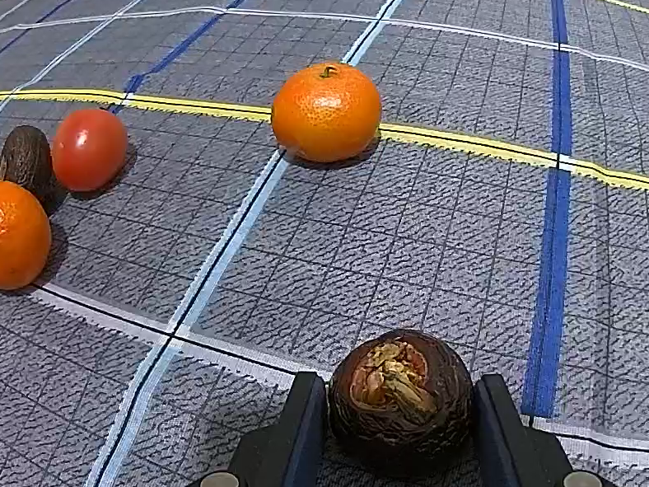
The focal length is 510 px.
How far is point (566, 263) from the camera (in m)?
0.156
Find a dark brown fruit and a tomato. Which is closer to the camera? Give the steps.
Dark brown fruit: at (400, 402), depth: about 10.5 cm
Tomato: at (88, 148), depth: about 16.4 cm
Compare the depths: 10.5 < 16.4
Answer: dark brown fruit
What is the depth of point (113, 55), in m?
0.259
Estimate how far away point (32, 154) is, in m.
0.155
